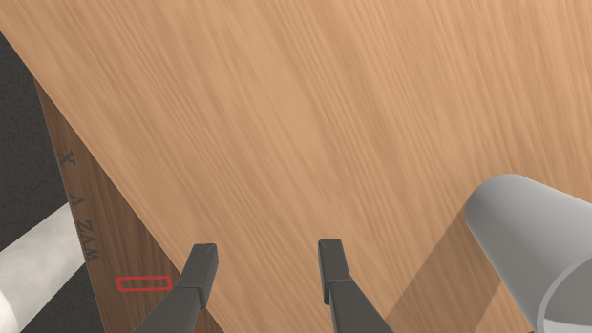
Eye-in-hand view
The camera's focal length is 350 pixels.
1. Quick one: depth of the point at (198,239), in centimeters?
24.5cm.
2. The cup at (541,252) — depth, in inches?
6.2in.
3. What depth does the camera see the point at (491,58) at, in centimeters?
20.4cm.
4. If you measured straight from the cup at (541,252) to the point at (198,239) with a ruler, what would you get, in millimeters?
198mm.
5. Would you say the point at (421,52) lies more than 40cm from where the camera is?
No.
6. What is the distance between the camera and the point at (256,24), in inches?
7.7in.
